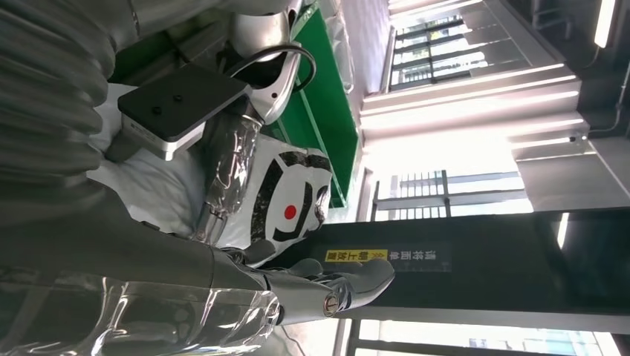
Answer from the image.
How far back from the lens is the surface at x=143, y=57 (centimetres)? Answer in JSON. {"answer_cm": 38.6}
